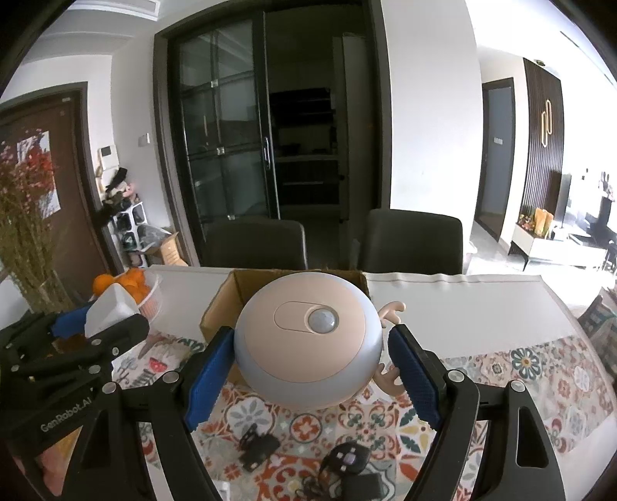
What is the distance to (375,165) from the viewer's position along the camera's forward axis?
1.438m

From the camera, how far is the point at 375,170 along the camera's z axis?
144.3cm

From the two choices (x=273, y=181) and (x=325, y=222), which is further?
(x=325, y=222)

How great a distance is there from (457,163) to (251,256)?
129.0cm

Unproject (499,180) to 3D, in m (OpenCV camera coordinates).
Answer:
(2.600, -1.181, 2.385)

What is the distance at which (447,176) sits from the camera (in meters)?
1.204

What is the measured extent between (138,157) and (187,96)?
620mm

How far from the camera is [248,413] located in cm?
32.6

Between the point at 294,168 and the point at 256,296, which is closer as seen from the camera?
the point at 256,296

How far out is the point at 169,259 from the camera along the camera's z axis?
1.671 meters

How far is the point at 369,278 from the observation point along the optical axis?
640 millimetres

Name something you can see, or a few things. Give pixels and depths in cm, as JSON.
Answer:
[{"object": "round sensor light", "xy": [307, 343], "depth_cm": 9.1}, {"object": "worktop", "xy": [482, 305], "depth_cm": 49.7}]

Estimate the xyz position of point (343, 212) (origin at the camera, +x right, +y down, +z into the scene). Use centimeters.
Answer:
(22.9, -38.4, 170.2)

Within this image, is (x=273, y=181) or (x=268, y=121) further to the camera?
(x=273, y=181)

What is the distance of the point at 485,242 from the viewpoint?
2387 millimetres

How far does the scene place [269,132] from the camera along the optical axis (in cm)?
131.7

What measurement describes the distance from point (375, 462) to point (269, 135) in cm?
158.7

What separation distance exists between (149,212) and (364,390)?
2.023m
